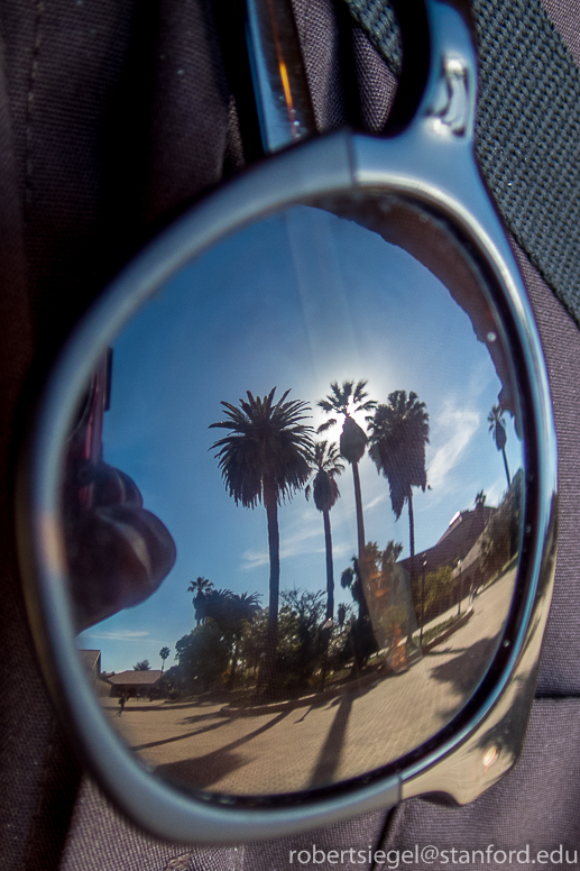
depth to the sunglasses lens at <300, 498> ... 3 inches.
required jaw opening for the sunglasses lens at <300, 498> ... 2 inches.
